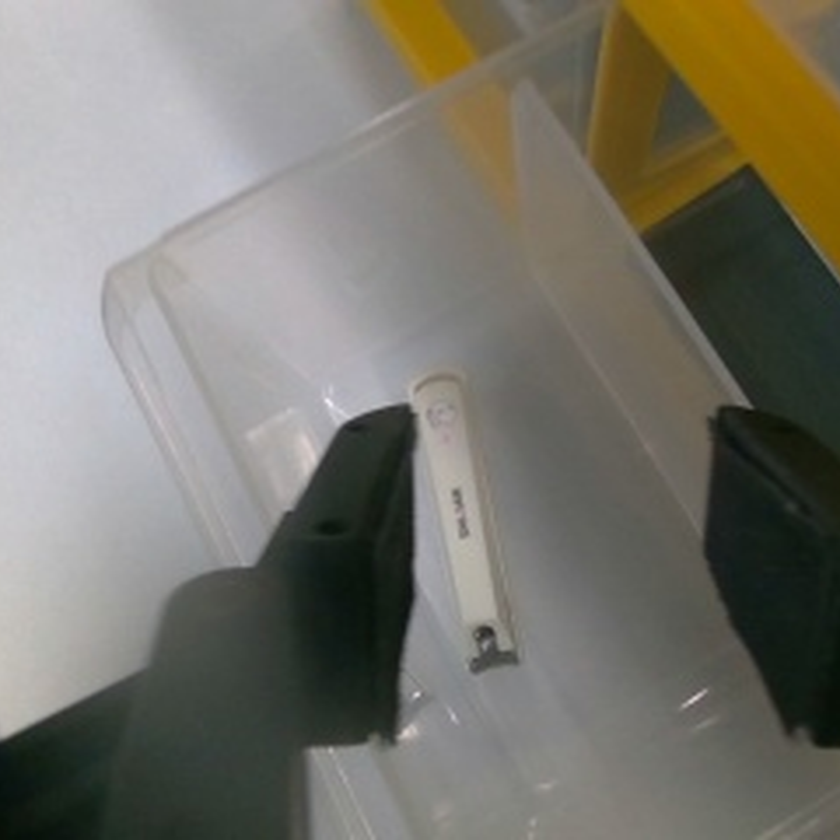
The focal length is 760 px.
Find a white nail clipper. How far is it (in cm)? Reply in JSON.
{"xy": [439, 393], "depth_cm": 18.1}
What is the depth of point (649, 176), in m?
0.188
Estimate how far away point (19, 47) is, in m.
0.251
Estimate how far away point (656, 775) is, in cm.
18.9
